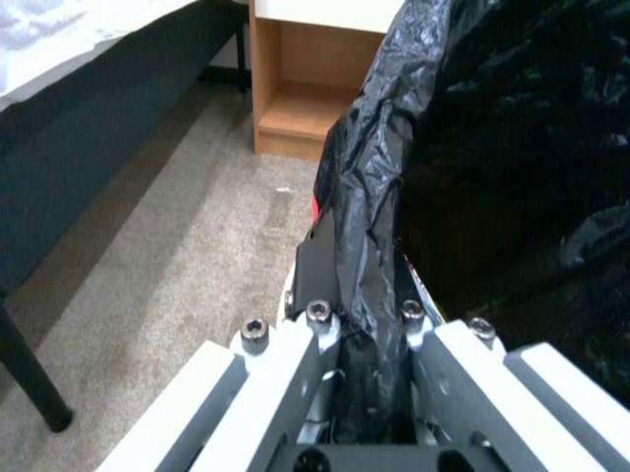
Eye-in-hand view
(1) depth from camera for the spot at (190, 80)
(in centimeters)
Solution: 71 cm.
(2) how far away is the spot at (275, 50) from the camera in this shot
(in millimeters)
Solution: 985 mm.
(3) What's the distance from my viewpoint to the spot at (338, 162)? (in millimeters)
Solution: 117 mm.
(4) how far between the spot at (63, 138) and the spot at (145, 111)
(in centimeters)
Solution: 18 cm.
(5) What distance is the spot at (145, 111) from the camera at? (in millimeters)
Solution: 545 mm.
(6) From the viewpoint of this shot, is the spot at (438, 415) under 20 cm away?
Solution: Yes.
